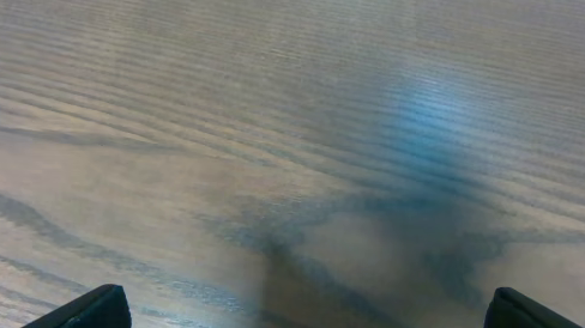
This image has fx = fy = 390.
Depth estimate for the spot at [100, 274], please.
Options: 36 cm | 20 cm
20 cm
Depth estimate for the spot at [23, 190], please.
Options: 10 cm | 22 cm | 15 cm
22 cm
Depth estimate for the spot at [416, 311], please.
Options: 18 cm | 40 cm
18 cm
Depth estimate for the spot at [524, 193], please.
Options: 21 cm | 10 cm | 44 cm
21 cm
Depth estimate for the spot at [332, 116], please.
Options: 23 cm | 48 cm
23 cm
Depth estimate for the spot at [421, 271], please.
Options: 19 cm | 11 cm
19 cm
